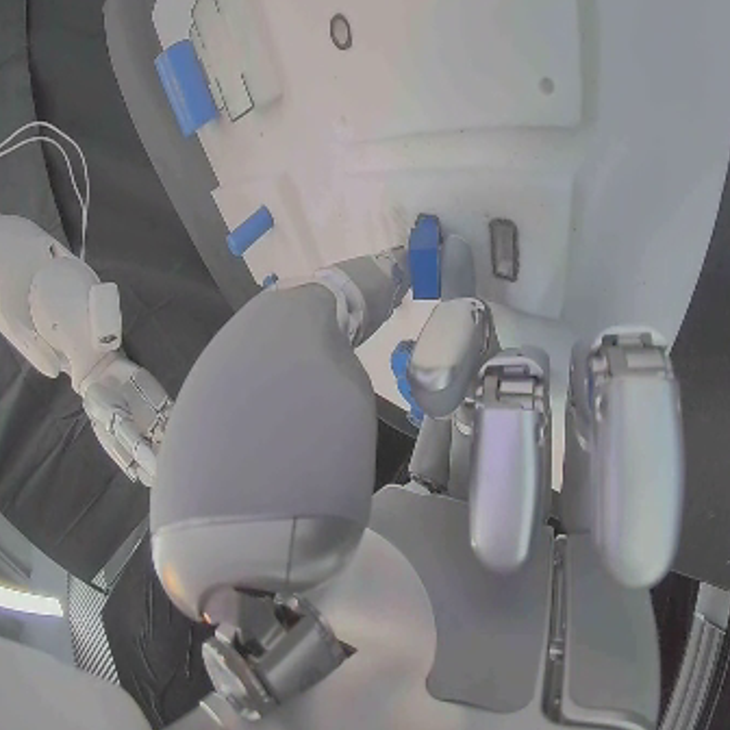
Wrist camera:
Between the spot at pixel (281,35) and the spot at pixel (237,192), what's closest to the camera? The spot at pixel (281,35).
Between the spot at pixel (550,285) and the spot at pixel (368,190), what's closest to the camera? The spot at pixel (550,285).
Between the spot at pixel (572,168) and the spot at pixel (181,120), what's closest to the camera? The spot at pixel (572,168).
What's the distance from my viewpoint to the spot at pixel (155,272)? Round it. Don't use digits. Ninety-six centimetres.
